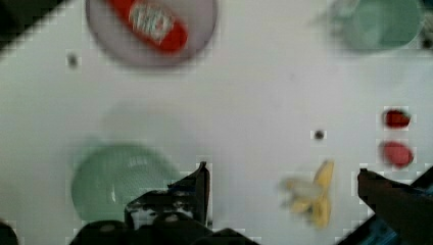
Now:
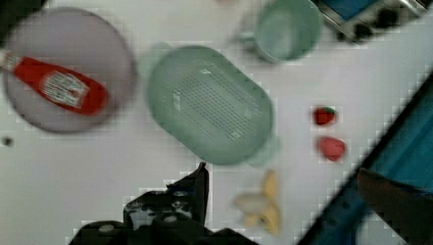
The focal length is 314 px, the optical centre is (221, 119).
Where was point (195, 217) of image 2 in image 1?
on the gripper
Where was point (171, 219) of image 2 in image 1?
on the gripper
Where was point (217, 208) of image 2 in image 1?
hidden
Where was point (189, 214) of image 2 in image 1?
on the gripper
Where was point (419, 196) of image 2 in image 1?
on the gripper
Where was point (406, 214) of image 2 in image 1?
on the gripper
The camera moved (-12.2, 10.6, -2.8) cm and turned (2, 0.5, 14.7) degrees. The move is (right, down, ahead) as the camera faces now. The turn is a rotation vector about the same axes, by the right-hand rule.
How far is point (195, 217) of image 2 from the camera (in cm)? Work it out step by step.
Same point in image 1: it moves with the camera, so can't triangulate
Estimated depth ≈ 11.2 cm
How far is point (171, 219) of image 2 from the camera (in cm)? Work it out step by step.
Same point in image 1: it moves with the camera, so can't triangulate
Estimated depth ≈ 10.1 cm
